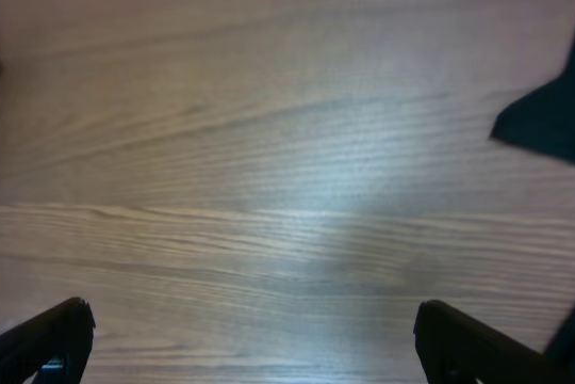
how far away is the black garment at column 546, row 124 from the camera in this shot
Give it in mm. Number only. 301
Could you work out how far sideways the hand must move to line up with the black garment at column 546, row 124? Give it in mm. 257 right
